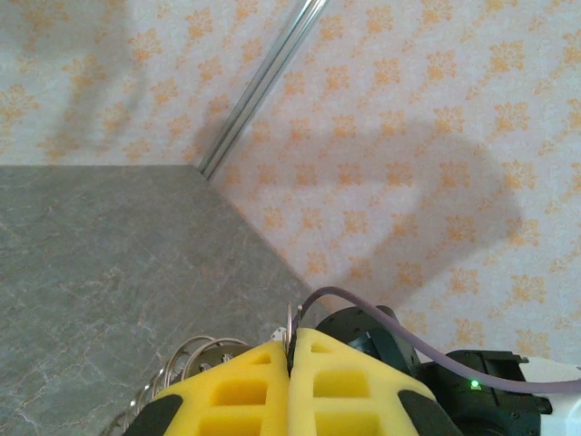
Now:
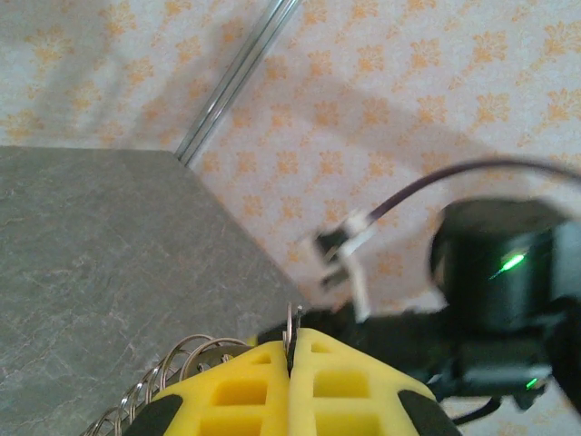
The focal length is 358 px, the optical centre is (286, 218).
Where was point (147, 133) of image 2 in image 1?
[172, 149]
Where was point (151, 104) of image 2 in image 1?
[175, 122]
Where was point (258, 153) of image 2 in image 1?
[278, 166]
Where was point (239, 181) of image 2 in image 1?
[259, 193]
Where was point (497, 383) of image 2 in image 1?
moved
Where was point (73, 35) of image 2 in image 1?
[105, 63]
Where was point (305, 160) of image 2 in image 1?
[324, 172]
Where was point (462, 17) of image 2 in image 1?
[478, 28]
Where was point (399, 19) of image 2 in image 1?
[415, 32]
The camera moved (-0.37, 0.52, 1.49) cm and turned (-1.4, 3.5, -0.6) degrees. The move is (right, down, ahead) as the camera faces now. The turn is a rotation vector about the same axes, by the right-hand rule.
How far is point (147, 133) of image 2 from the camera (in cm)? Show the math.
Same point in image 1: (172, 149)
Lens distortion: small
Corrected for the turn = (172, 149) rotated by (1.4, -3.5, 0.6) degrees = (148, 137)
Shift in y = 137 - 133 = 4 px, too small to triangulate
Estimated depth: about 70.0 cm
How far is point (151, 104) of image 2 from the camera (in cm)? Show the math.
Same point in image 1: (175, 122)
Lens distortion: small
Corrected for the turn = (175, 122) rotated by (1.4, -3.5, 0.6) degrees = (151, 109)
Shift in y = 109 - 104 = 5 px, too small to triangulate
Estimated depth: about 65.4 cm
